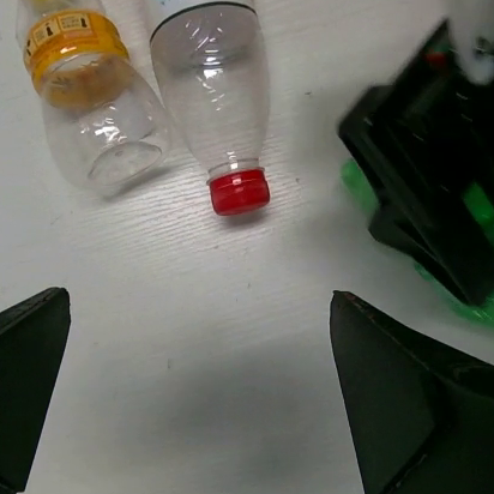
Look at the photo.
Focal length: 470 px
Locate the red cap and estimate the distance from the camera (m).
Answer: 239,192, 0.253 m
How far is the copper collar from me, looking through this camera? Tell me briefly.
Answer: I don't see any copper collar in this image.
